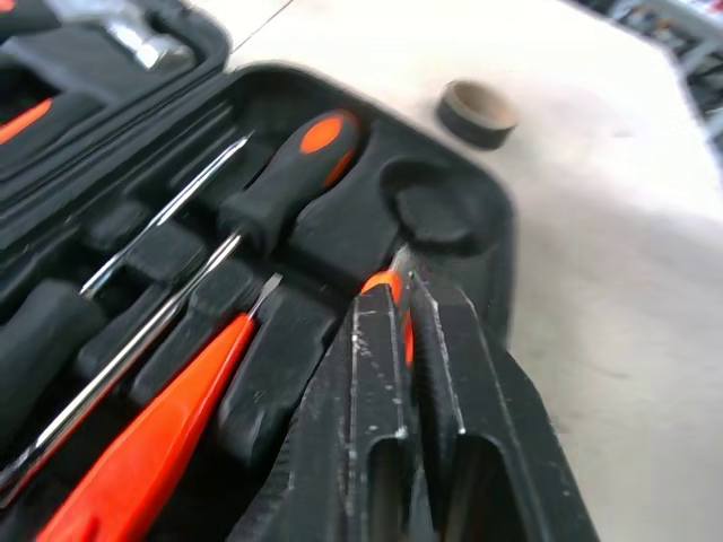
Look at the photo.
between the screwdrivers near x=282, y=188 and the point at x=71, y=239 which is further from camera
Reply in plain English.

That would be the screwdrivers near x=282, y=188.

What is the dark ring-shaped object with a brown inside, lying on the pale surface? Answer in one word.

Tape

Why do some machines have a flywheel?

A flywheel stores energy as it spins, which helps keep the machine's speed steady.

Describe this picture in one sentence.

A dark gripper reaches over an open black tool case holding screwdrivers and other orange and black tools, with a roll of tape on the pale surface beside it.

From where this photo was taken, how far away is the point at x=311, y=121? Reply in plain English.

Estimated at 0.191 m.

